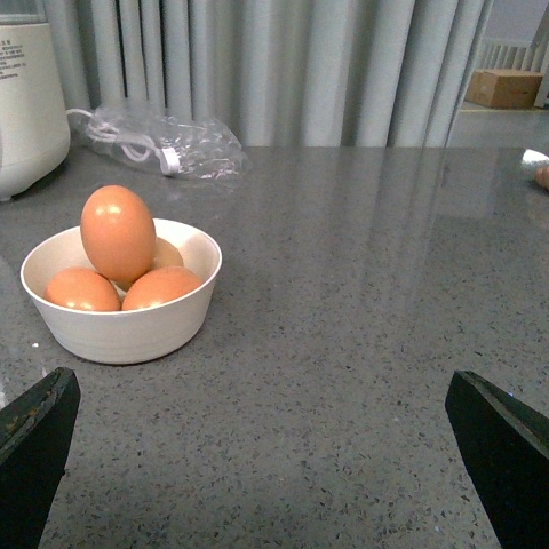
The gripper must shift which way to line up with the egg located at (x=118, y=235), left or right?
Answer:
Left.
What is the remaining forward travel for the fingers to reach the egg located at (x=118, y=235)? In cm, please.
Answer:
15.5 cm.
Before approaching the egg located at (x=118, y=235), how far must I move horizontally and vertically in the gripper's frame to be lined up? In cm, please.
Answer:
Left 6.2 cm / down 3.5 cm.
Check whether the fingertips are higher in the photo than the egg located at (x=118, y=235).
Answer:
No.
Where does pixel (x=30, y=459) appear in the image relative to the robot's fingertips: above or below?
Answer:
Below.
